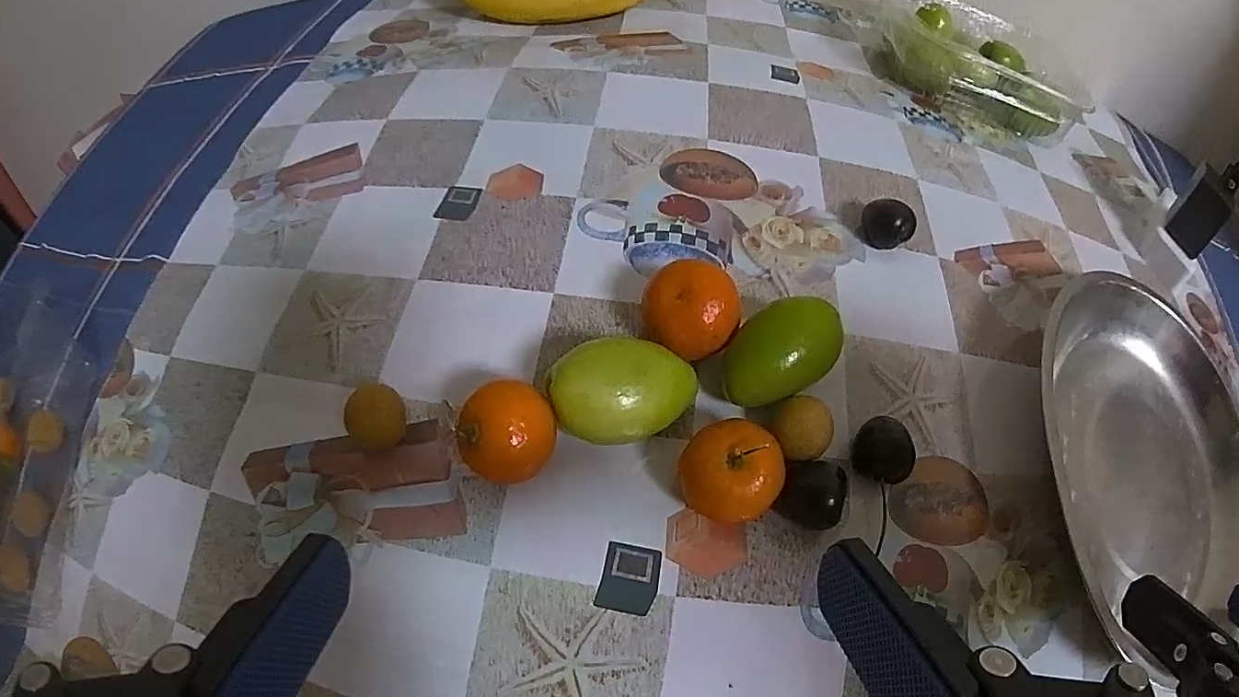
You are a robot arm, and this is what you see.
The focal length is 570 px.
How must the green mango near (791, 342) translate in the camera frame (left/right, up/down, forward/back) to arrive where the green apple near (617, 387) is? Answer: 6.6 centimetres to the left / 1.6 centimetres down / 0.9 centimetres back
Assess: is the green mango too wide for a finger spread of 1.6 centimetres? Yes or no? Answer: Yes
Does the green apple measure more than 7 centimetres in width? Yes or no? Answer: No
